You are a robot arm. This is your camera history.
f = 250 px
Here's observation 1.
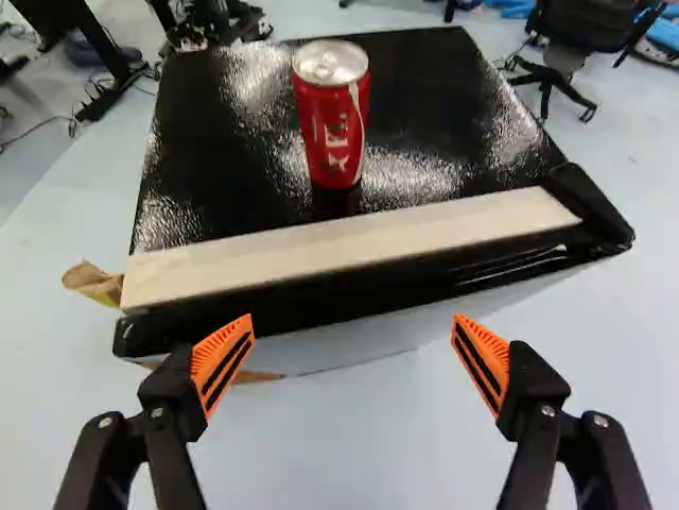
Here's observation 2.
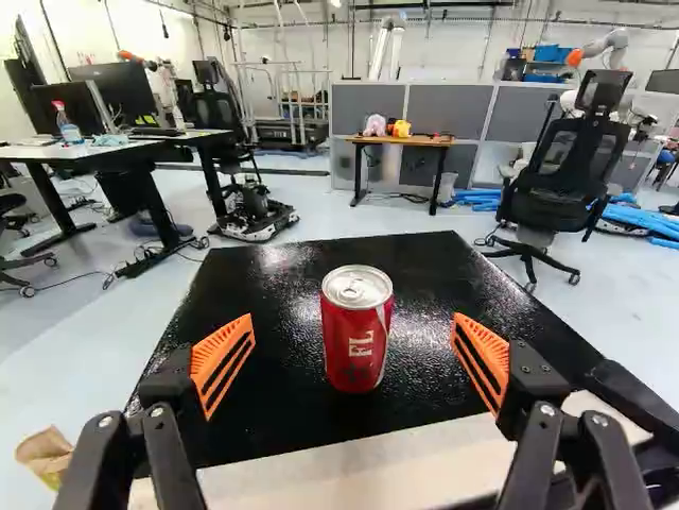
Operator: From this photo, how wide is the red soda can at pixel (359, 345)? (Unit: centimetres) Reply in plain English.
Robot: Approximately 5.4 centimeters.
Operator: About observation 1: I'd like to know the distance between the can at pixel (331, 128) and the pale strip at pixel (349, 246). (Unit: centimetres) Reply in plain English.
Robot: Looks like 9.8 centimeters.
